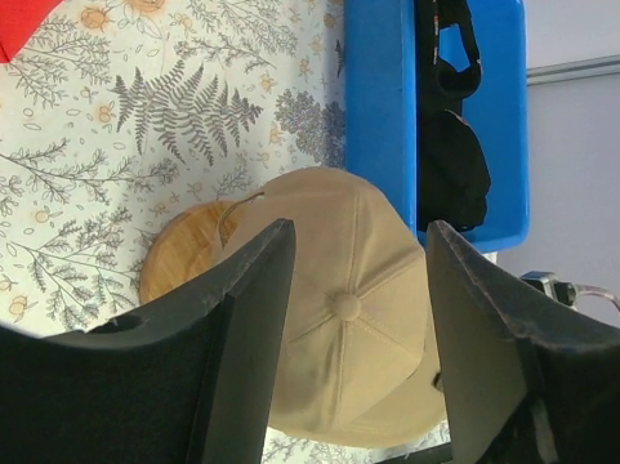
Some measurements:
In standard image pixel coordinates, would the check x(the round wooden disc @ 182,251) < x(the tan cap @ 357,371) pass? Yes.
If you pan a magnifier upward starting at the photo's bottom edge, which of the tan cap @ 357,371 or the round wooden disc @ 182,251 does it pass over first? The tan cap.
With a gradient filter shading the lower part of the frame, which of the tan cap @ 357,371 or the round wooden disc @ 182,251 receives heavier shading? The tan cap.
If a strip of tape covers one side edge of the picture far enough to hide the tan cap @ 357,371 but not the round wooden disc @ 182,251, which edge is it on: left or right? Right.
